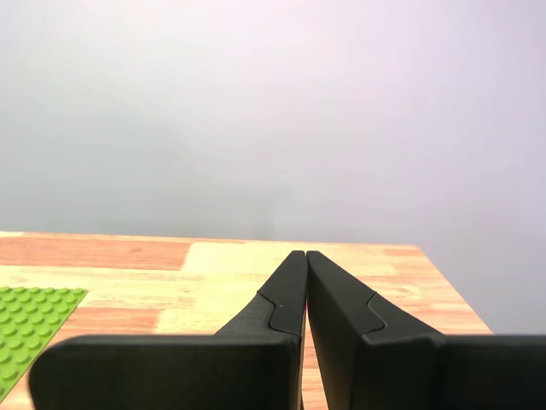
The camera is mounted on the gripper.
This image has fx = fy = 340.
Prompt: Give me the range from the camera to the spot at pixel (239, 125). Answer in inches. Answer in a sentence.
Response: Relative to the camera, the spot at pixel (239, 125) sits at a depth of 38.6 inches.

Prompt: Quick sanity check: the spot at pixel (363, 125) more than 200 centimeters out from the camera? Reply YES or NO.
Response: NO

